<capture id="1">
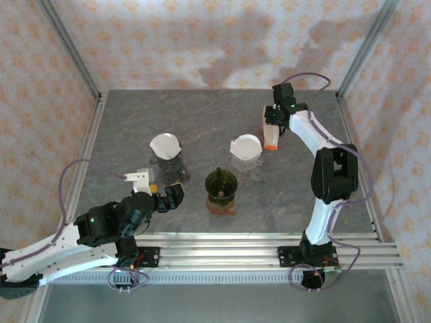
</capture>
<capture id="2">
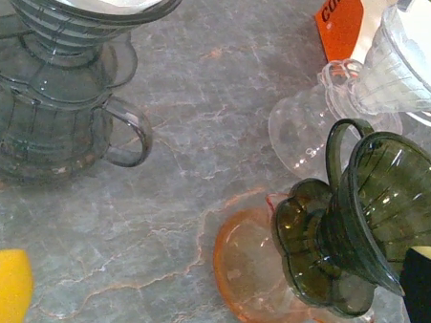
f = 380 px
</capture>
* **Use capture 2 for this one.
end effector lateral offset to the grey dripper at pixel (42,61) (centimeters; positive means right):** -10
